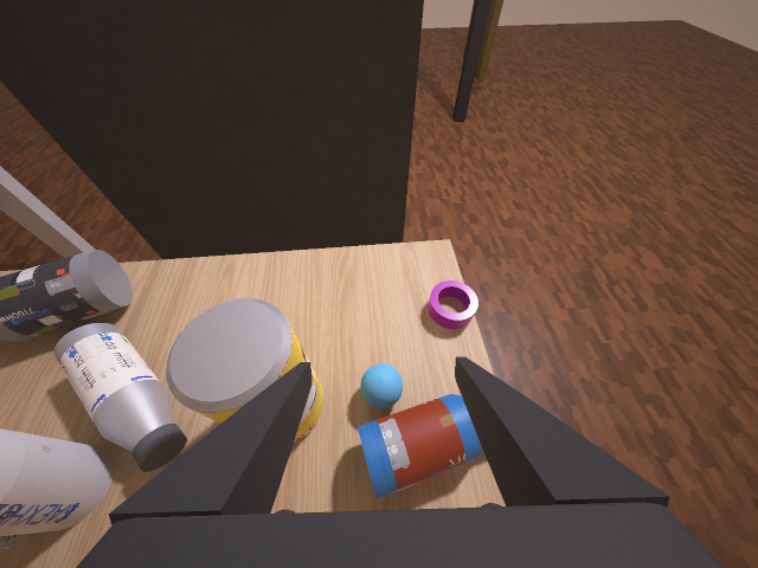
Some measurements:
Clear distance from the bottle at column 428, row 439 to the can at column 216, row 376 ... 3.5 cm
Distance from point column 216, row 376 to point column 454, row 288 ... 23.1 cm
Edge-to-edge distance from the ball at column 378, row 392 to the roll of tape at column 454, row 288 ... 7.1 cm
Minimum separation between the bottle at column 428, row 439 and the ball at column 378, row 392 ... 0.8 cm
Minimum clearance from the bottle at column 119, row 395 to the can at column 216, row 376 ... 3.9 cm
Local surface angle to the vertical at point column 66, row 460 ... 0 degrees
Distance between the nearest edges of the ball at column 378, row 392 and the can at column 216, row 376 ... 3.3 cm
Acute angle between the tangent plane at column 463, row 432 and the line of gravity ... 73 degrees
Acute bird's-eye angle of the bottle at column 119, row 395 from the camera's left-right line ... 40 degrees
